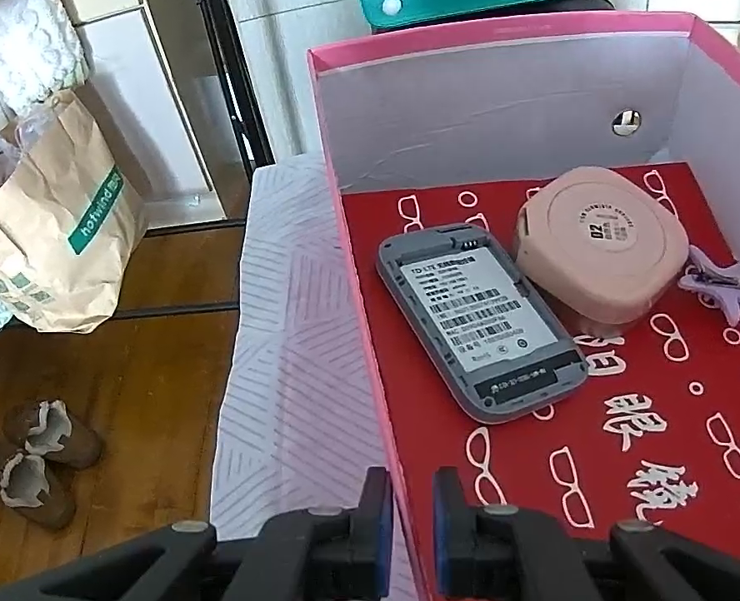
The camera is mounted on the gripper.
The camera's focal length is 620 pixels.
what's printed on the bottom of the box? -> it has white outlines of glasses, small circles and some chinese characters.
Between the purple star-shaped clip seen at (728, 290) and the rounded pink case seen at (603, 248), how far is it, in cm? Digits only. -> 7.1
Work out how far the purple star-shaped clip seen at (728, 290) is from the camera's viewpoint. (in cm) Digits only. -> 26.5
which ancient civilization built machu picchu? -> the inca
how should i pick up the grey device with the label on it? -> gently, by its outer edges
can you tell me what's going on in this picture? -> a gripper is reaching over an open pink-edged box with a red bottom, holding a grey electronic device, a rounded pink case and a purple star-shaped item. the box rests on a pale patterned cloth. off to the left there's a brown paper bag and a pair of brown shoes on a wooden floor.
